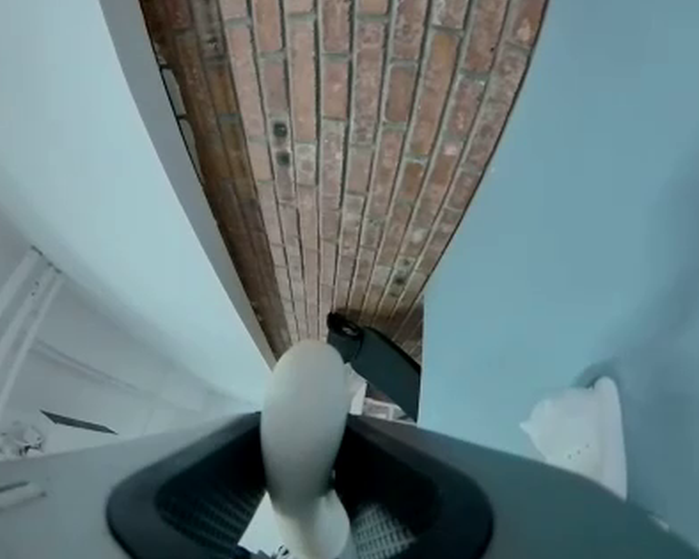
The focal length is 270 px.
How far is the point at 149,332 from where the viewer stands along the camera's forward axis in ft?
5.55

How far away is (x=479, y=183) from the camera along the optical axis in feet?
1.78

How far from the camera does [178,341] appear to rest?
1.67 metres

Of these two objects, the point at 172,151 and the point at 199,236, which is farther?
the point at 199,236

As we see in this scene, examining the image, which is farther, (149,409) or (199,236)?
(149,409)

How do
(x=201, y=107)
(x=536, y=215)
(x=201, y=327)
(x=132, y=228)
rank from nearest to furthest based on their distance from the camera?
(x=536, y=215) → (x=201, y=107) → (x=132, y=228) → (x=201, y=327)

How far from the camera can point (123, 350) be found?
204.7 centimetres

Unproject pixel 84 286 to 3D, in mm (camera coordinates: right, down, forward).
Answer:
(-1668, 45, 1195)

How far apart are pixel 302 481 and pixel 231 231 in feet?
2.76

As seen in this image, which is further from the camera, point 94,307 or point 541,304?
point 94,307

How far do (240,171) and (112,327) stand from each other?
244.7 cm

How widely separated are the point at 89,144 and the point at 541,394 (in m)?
0.92

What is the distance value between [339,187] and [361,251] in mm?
225

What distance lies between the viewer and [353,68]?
397 mm

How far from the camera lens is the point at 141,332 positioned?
5.933 feet

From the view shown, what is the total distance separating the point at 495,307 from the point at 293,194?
1.690 feet

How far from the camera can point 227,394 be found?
3.76 meters

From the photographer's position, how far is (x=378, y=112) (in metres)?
0.46

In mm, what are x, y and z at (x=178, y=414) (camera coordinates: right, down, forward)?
(-2469, 2033, 3176)

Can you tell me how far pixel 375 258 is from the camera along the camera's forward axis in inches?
31.47

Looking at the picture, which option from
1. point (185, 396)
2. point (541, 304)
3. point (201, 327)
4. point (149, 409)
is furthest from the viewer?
point (185, 396)

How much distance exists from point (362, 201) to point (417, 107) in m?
0.25

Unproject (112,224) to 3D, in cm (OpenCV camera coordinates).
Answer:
(-73.0, -17.7, 62.5)
